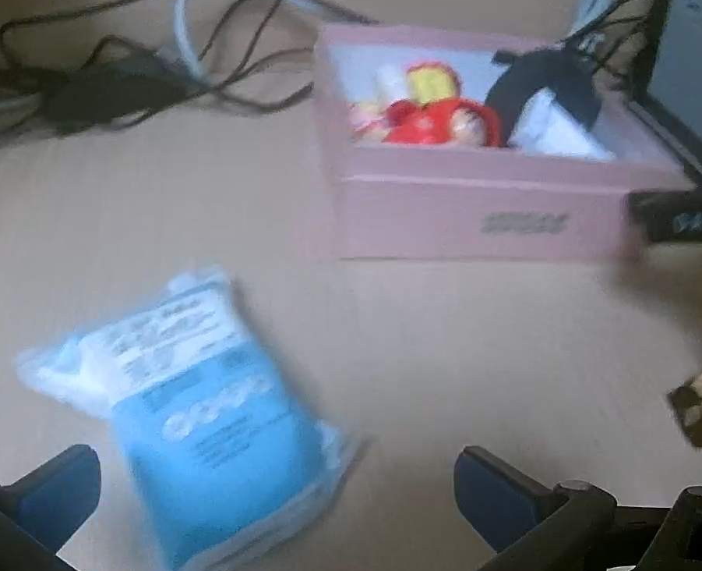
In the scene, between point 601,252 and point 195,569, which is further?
point 601,252

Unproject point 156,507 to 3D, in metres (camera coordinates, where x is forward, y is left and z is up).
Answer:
(0.181, 0.064, -0.075)

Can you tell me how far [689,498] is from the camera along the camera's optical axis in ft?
0.281

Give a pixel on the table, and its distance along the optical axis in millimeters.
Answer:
(195,216), 319 millimeters

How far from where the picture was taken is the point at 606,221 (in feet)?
1.000

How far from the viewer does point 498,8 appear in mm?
470

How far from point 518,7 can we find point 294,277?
355 mm

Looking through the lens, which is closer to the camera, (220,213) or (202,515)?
(202,515)

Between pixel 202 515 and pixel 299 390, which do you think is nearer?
pixel 202 515

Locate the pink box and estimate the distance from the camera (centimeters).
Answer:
(467, 220), 28.8 centimeters

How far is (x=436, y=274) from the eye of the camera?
0.298 metres

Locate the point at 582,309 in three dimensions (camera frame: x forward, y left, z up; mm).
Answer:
(290, -121, -11)

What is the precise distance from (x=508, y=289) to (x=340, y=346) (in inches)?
3.83

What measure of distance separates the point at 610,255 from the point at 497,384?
0.129 meters

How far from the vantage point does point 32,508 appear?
0.089 m

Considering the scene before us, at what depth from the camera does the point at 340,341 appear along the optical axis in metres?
0.260

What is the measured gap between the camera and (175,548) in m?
0.177

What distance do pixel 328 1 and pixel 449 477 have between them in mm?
383

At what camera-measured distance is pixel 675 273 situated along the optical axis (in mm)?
323
